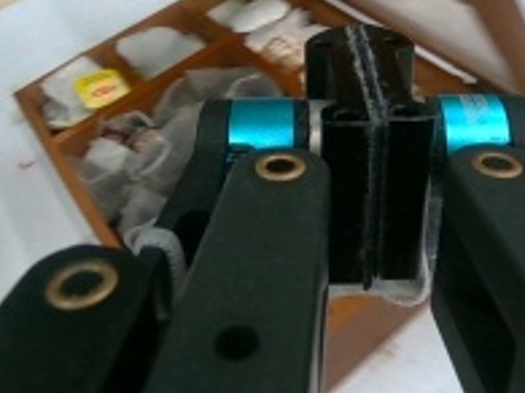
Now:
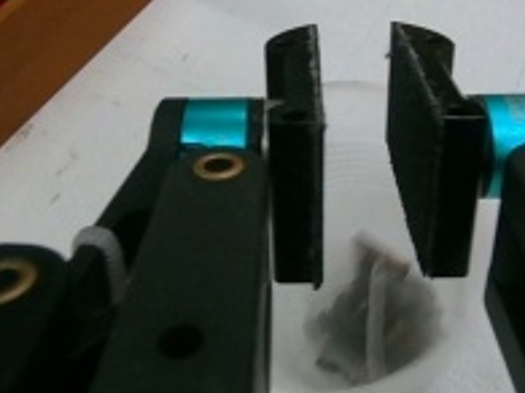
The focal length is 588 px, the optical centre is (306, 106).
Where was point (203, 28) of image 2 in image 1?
out of view
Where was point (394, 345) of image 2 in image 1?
out of view
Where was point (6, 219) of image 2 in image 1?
out of view
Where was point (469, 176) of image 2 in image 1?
on the gripper
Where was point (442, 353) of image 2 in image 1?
out of view
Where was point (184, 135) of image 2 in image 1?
on the gripper
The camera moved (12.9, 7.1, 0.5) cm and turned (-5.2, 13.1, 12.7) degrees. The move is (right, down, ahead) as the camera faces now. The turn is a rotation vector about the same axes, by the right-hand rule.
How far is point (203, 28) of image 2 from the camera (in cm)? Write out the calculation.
Match in image 1: out of view, so can't triangulate
Depth by eye ≈ 30.1 cm
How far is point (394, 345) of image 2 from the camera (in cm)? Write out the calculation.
Match in image 1: out of view, so can't triangulate
Depth by eye ≈ 19.5 cm
